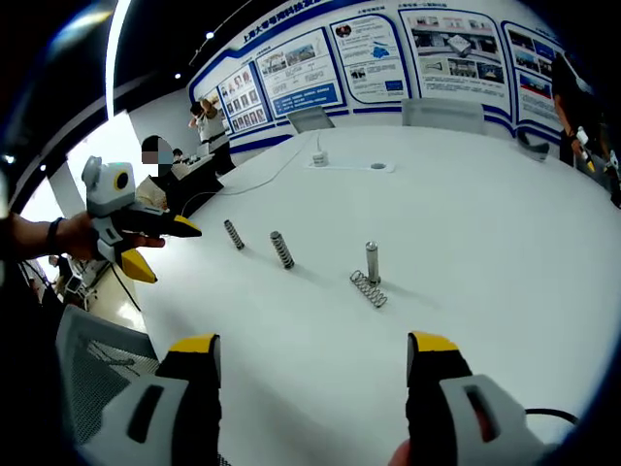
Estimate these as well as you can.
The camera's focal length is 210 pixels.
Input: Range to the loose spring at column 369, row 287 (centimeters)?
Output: 22.3
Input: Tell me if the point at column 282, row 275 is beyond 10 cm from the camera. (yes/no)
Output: yes
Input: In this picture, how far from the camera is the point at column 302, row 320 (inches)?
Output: 8.4
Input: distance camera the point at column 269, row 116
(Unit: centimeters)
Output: 263.5
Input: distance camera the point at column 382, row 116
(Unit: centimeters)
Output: 181.4
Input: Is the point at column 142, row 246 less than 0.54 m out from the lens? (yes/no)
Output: yes
